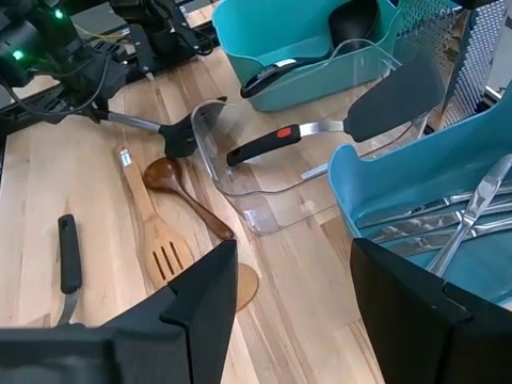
To reach the silver metal utensil @ (422, 224), the hand has to go right.
In gripper coordinates, the offset from the fingertips to the slotted wooden spatula is 13.4 cm left, 17.6 cm down and 28.0 cm forward.
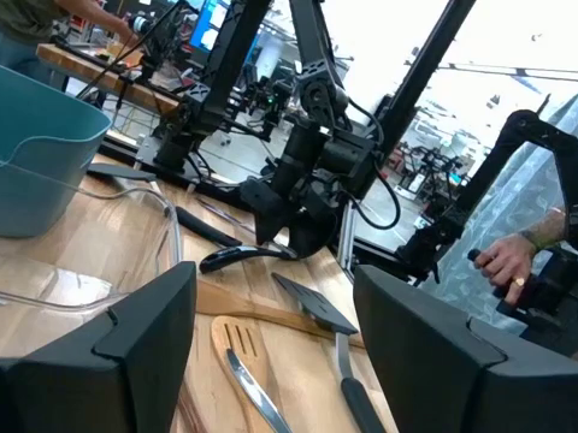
To reach the light wooden utensil @ (235, 332), the hand has to go left.
In gripper coordinates, the offset from the fingertips to the silver knife @ (254, 391) is 0.1 cm left, 18.7 cm down and 15.6 cm forward.
